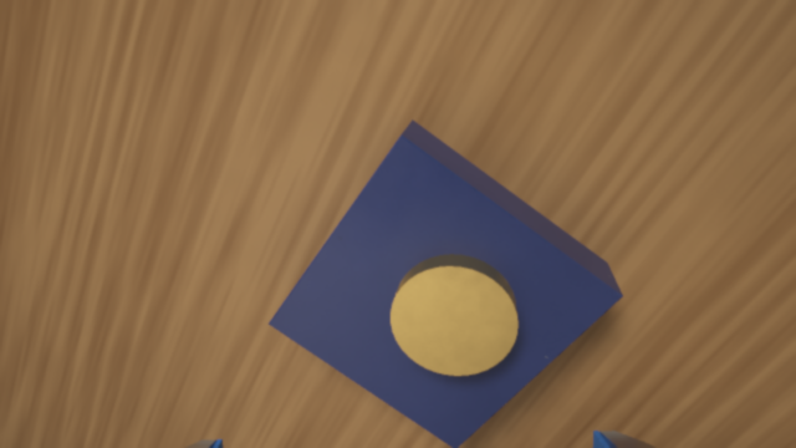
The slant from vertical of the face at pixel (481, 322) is 90 deg.
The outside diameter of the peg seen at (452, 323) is 35 millimetres.
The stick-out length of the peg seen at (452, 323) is 8 millimetres.
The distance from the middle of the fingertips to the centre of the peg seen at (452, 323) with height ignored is 6 millimetres.
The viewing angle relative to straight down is 24 deg.
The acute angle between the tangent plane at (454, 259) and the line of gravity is 2 deg.
